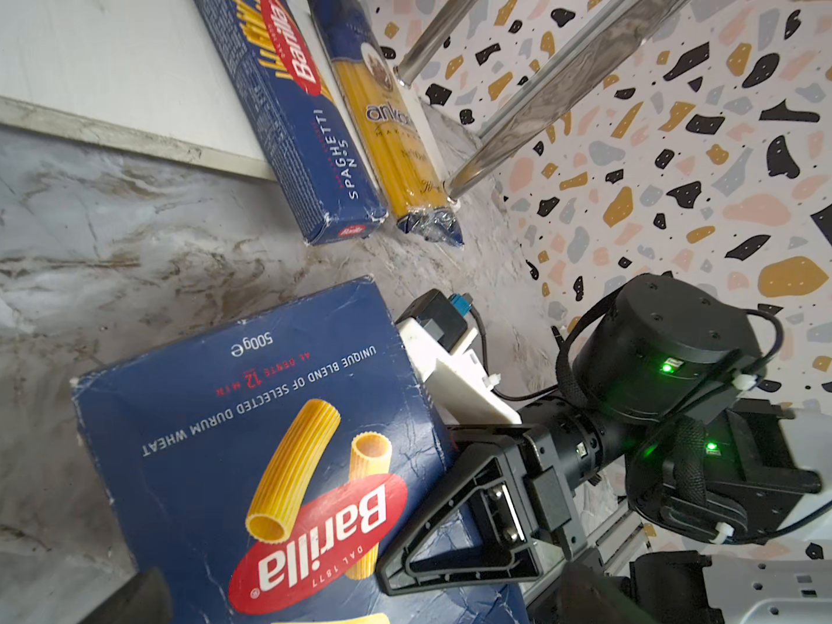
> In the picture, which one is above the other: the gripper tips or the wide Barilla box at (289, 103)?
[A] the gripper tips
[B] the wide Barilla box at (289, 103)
B
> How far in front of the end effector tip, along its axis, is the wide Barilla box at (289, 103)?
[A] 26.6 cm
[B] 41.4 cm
A
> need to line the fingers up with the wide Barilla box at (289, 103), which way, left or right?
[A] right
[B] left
B
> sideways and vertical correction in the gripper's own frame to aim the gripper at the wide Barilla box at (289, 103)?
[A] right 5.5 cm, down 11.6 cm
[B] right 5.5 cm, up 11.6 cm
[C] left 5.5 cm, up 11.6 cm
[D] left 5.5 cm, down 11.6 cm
C
